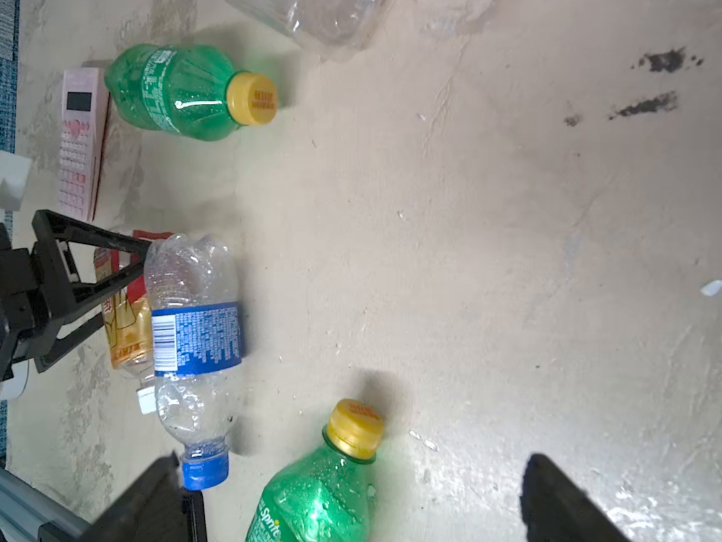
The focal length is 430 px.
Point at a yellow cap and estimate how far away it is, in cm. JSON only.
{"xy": [358, 428], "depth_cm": 22.4}
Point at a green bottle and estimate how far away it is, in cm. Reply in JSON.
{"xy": [307, 537], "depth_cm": 21.7}
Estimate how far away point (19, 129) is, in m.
0.607
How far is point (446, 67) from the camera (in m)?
0.235
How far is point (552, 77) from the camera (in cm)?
20.4
